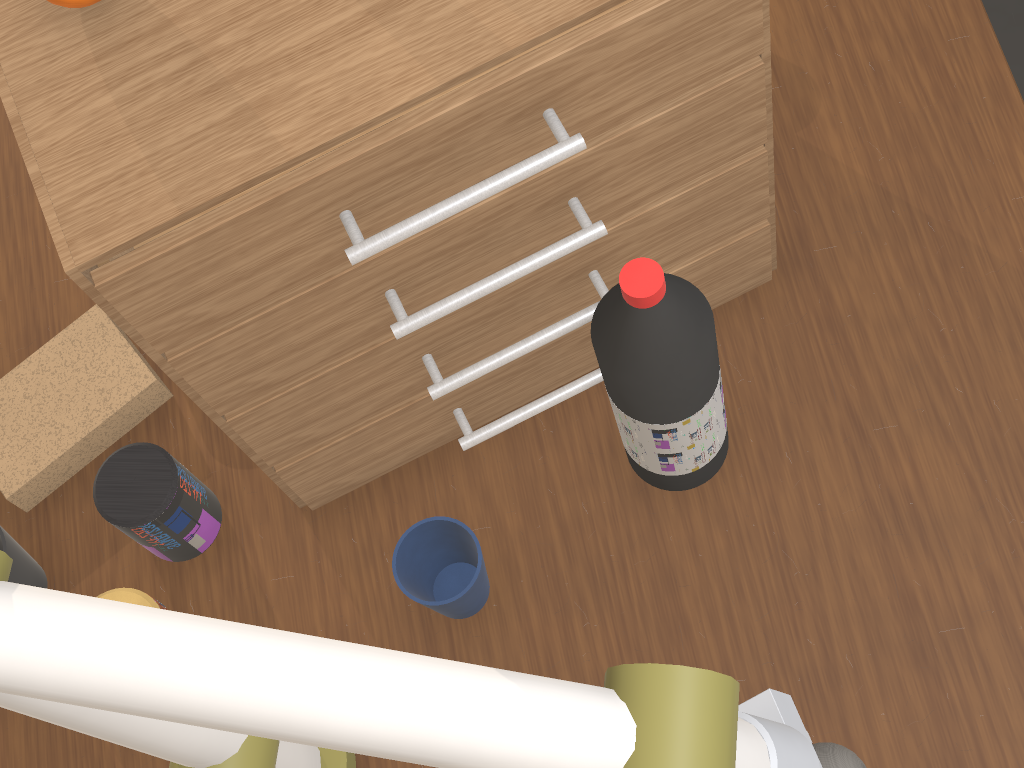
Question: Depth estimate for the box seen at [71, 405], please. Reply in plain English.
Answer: The distance between the lens and the box seen at [71, 405] is 1.32 metres.

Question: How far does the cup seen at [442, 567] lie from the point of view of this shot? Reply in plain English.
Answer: The cup seen at [442, 567] lies at roughly 1.24 metres from the camera.

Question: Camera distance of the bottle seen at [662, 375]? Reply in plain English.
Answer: The range from the camera to the bottle seen at [662, 375] is 1.02 metres.

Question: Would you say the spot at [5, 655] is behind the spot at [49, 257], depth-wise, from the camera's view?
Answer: no

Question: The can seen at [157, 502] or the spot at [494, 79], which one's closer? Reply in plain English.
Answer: Depth-wise, of the spot at [494, 79] and the can seen at [157, 502], the nearer is the spot at [494, 79].

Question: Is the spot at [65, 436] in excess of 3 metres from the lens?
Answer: no

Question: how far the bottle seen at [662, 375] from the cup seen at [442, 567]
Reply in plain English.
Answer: Between the bottle seen at [662, 375] and the cup seen at [442, 567], the distance is 0.32 metres.

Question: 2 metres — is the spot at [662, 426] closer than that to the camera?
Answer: yes

